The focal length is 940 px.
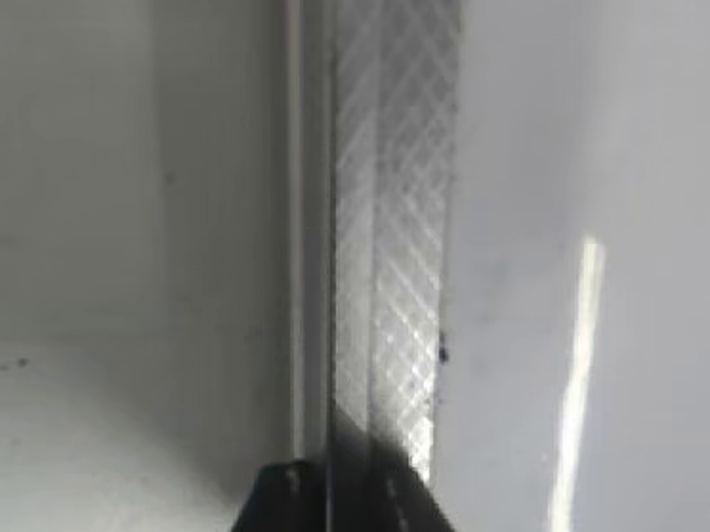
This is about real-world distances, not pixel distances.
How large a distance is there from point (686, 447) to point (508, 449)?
3.0 centimetres

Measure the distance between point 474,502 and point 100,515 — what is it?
5.2cm

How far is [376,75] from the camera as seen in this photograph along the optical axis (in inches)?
3.91

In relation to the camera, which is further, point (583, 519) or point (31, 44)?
point (583, 519)

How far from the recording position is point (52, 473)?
11.0 cm

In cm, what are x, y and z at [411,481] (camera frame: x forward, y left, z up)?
(11.1, -0.7, -2.5)

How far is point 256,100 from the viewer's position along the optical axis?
3.98 inches

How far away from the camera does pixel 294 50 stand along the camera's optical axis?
0.100m

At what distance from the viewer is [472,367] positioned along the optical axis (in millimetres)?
122

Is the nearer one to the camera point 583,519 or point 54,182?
point 54,182

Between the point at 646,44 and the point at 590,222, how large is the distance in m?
0.022

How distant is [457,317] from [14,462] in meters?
0.056

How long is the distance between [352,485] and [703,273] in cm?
5.7

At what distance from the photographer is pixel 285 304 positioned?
11.1cm

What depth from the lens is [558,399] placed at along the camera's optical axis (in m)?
0.129

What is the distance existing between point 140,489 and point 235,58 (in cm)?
5.4

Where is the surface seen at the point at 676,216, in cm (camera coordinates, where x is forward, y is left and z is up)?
(12.4, -4.1, 0.6)

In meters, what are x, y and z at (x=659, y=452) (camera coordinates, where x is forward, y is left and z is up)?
(0.140, -0.045, -0.028)

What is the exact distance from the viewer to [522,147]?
0.368ft

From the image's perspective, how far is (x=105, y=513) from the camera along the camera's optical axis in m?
0.115
